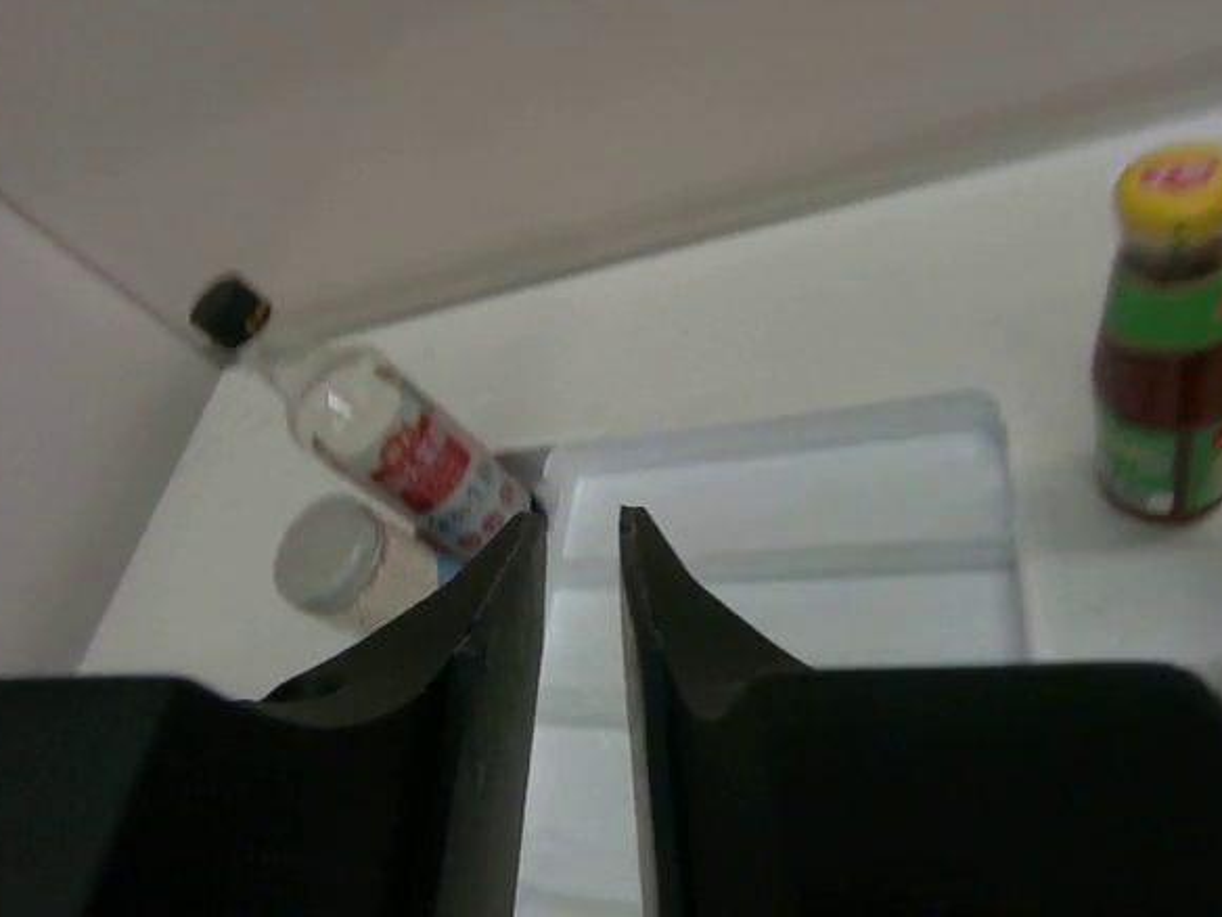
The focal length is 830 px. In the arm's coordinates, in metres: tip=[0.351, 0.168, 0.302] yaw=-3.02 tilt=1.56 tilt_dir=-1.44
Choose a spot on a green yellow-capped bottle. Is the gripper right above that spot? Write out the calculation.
Green yellow-capped bottle: pixel (1168, 329)
Spot straight below the gripper: (916, 847)
Error right in the image: about 0.140 m
Error up in the image: about 0.115 m
Image right, in the arm's axes = (cos(yaw), sin(yaw)) = (cos(-3.02), sin(-3.02)) = (-0.993, -0.121)
Image up, in the arm's axes = (-sin(yaw), cos(yaw)) = (0.121, -0.993)
Move = error right * image right + error up * image up = 0.140 * (-0.993, -0.121) + 0.115 * (0.121, -0.993) = (-0.125, -0.131) m
New position = tip + move = (0.351, 0.168) + (-0.125, -0.131) = (0.226, 0.037) m
Distance to move = sqrt((-0.125)^2 + (-0.131)^2) = 0.181 m
Lined up (within 0.02 m)? 0.181 >= 0.02, so no
